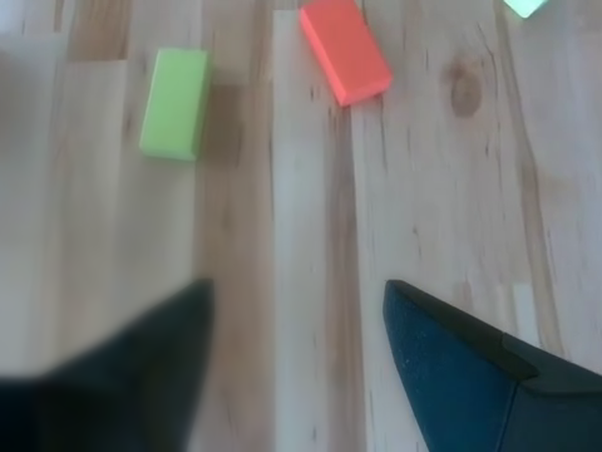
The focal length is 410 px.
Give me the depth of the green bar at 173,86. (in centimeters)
21.8
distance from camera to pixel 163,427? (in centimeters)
6.5
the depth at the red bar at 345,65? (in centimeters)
22.3
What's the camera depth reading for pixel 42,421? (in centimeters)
3.3
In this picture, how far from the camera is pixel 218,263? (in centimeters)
21.1
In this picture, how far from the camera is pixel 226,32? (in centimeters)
24.0
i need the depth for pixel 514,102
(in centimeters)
23.6
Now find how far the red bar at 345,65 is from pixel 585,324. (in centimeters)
18.0
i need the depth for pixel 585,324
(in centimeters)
21.2
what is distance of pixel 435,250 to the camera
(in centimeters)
21.7
